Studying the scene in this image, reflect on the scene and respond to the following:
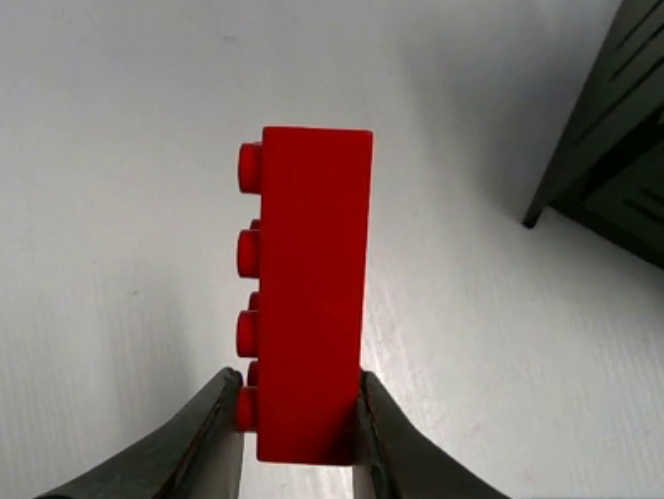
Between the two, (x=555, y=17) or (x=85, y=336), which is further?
(x=555, y=17)

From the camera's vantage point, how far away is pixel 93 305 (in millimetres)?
301

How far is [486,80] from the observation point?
37.3 centimetres

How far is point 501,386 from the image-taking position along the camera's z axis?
318 millimetres

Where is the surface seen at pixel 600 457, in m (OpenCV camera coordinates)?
(0.131, 0.101, 0.313)

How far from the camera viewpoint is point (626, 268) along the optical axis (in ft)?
1.144

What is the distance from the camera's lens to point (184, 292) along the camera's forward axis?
1.014 ft

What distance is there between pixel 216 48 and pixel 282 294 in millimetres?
256

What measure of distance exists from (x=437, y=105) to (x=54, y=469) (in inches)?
10.27

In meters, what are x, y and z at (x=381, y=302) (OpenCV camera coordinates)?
(0.024, 0.026, 0.322)

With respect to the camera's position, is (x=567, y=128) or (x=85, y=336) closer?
(x=85, y=336)

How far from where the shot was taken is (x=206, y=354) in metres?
0.301

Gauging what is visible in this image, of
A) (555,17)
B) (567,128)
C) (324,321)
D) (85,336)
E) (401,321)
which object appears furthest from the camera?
(555,17)

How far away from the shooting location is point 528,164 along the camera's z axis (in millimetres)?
360

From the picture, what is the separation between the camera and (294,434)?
13.1cm

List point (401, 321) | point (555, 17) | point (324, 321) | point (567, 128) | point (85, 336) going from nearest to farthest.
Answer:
point (324, 321)
point (85, 336)
point (401, 321)
point (567, 128)
point (555, 17)

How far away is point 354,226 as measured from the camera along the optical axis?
0.129 meters

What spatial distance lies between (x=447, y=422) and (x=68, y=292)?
0.613ft

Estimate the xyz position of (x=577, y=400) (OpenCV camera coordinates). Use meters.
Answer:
(0.121, 0.075, 0.321)

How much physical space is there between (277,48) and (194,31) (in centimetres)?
4.4

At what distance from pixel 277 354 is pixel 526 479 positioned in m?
0.221

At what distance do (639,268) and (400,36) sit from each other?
7.08 inches

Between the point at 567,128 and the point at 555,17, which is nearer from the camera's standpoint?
the point at 567,128
